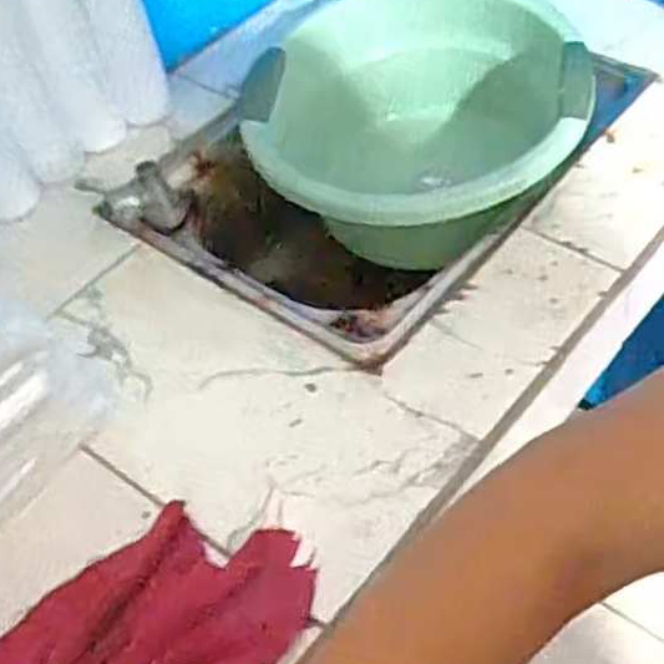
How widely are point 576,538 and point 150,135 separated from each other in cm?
76.0

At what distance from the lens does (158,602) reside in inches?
23.89

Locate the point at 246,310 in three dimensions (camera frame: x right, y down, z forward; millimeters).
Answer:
(-73, -17, 797)

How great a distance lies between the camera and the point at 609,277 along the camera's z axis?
2.489ft

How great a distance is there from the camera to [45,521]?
2.214 ft

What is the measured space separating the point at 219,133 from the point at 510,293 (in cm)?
35.2

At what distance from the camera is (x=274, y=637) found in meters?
0.59

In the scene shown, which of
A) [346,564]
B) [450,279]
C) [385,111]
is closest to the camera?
[346,564]

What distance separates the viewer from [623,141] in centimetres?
84.8

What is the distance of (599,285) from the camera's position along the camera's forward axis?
2.470 ft

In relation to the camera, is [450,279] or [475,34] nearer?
[450,279]

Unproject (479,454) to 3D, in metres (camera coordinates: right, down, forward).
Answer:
(0.110, 0.091, 0.658)

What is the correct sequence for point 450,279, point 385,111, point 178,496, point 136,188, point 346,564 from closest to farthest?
point 346,564 → point 178,496 → point 450,279 → point 136,188 → point 385,111

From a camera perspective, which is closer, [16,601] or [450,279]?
[16,601]

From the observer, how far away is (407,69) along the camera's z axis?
3.349 ft

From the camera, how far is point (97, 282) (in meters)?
0.84

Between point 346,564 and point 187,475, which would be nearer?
point 346,564

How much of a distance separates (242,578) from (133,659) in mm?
85

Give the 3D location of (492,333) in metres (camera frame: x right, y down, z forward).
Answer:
(0.133, 0.001, 0.730)

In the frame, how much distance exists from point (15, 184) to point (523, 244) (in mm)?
484

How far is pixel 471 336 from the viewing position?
2.398 ft

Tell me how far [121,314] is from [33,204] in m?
0.18

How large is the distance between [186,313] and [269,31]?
37.6 centimetres
